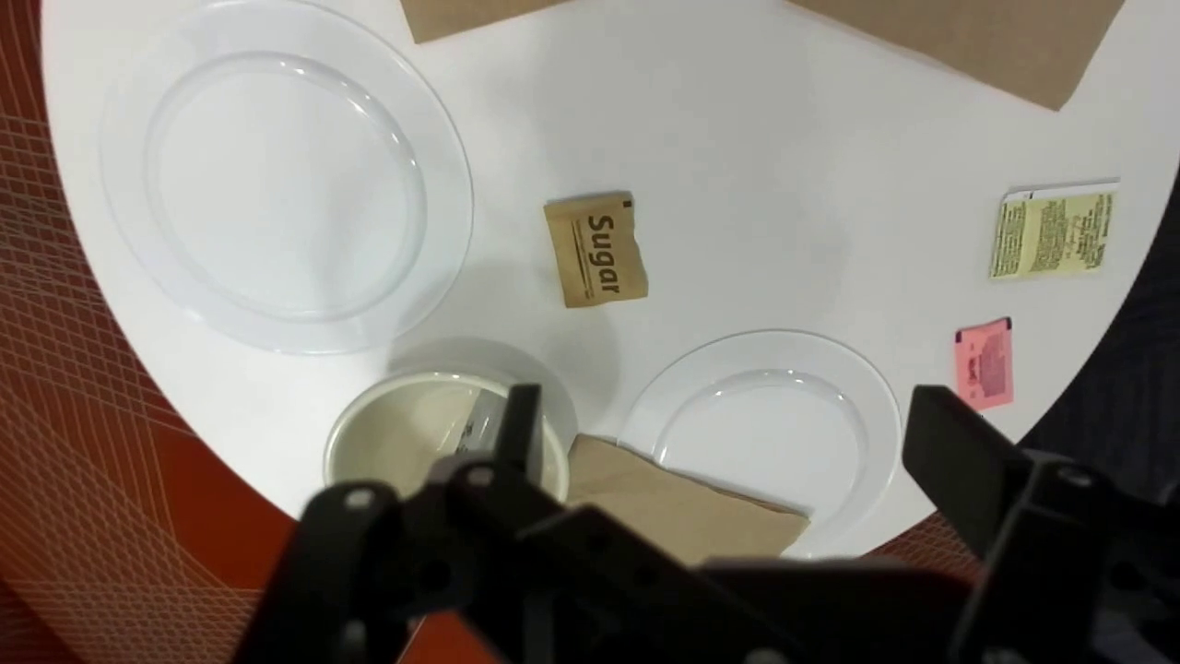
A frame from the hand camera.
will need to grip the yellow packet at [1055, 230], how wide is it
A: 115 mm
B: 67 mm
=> B
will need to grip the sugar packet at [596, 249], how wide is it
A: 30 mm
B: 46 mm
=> B
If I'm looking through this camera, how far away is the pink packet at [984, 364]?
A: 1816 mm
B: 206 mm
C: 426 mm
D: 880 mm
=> C
